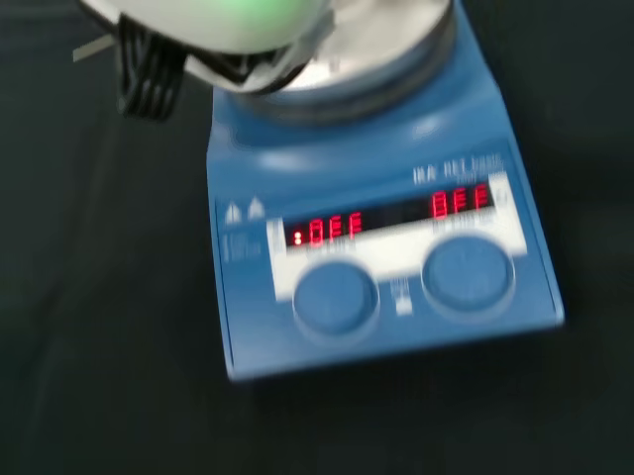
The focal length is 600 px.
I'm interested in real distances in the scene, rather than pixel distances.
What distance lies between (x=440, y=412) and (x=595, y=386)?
0.070m

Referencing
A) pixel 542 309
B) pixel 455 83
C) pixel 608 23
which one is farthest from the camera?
pixel 608 23

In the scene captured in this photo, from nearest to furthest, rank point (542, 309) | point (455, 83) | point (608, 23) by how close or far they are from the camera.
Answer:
point (542, 309) → point (455, 83) → point (608, 23)

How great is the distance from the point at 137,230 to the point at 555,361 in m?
0.255

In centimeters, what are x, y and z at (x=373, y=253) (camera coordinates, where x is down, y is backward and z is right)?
(0.7, -28.9, 2.6)

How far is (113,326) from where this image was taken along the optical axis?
1.134 feet

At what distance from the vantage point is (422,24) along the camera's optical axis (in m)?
0.312

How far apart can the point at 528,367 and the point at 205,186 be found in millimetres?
227

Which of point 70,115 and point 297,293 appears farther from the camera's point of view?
point 70,115

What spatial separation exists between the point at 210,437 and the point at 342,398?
0.221 feet

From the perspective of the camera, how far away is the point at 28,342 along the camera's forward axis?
351mm

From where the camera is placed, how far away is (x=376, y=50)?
31.2 centimetres

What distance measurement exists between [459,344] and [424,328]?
3.7 cm

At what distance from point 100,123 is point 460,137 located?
0.912 ft

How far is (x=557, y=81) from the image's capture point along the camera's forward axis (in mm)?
387

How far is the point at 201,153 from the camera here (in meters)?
0.416

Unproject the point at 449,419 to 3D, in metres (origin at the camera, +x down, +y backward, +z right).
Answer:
(0.084, -0.281, 0.060)

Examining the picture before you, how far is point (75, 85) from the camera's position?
1.608ft

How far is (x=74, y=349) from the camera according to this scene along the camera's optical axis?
34.1 cm

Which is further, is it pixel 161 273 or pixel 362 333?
pixel 161 273

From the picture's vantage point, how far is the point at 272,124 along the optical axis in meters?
0.341

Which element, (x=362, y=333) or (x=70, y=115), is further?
(x=70, y=115)

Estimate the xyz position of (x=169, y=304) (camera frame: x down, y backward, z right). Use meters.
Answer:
(0.038, -0.347, -0.086)
